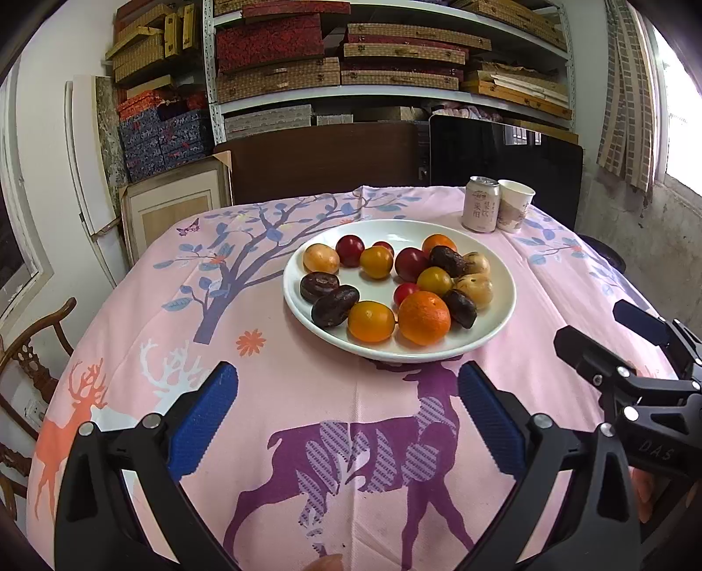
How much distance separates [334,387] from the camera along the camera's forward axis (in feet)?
0.696

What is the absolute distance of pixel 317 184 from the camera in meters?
1.094

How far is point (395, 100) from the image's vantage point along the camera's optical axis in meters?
1.050

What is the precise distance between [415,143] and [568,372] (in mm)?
1103

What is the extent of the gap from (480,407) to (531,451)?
0.111 feet

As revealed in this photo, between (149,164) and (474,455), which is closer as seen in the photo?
(474,455)

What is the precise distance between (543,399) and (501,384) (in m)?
0.046

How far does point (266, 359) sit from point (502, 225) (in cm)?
44.2

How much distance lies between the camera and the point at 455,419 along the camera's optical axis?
0.588 ft

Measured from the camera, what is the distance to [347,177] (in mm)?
1089

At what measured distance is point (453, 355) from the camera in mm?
190

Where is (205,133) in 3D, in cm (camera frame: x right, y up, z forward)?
(-66.4, 73.4, 98.5)

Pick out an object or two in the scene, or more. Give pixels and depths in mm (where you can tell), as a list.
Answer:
- window (685, 110)
- plate (505, 303): 238 mm

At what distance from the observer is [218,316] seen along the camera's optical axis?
11.36 inches

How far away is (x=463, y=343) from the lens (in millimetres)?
224

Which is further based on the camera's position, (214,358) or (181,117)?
(181,117)

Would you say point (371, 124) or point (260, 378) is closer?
point (260, 378)

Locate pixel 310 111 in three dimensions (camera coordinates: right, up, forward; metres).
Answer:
(-0.158, 0.777, 0.986)
